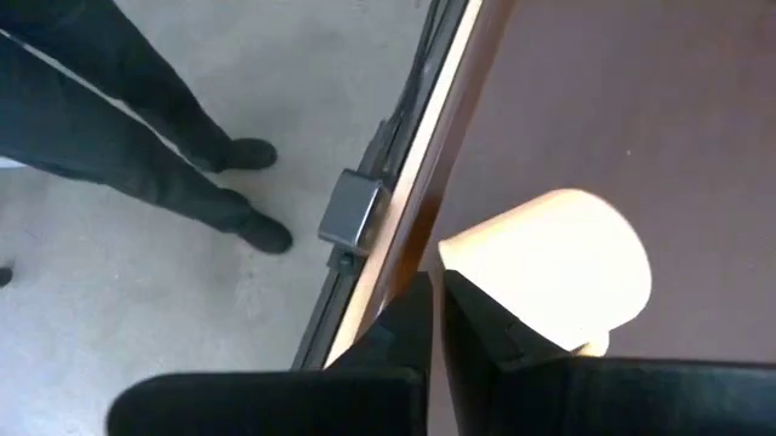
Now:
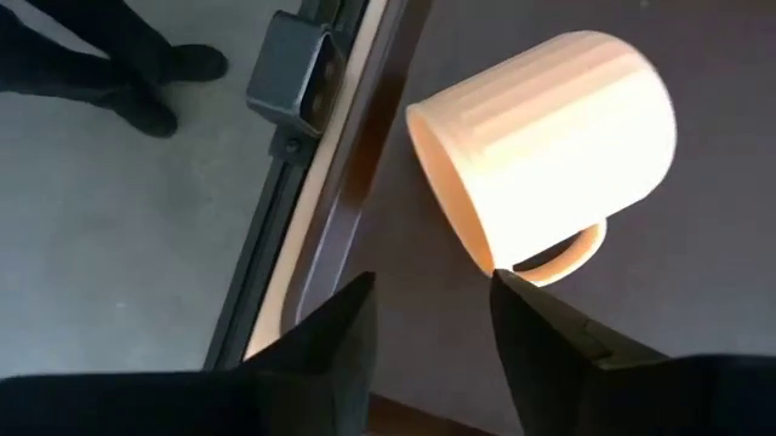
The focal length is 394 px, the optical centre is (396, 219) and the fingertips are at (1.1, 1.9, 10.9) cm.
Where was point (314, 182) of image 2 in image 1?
[365, 286]
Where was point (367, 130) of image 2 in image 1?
[409, 247]
